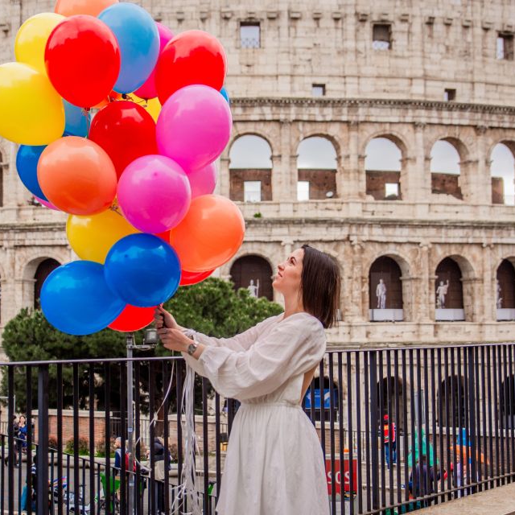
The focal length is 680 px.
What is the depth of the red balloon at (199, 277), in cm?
473.4
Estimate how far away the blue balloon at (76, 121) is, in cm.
443.0
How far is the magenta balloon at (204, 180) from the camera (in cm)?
471.5
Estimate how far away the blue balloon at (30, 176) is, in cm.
450.0
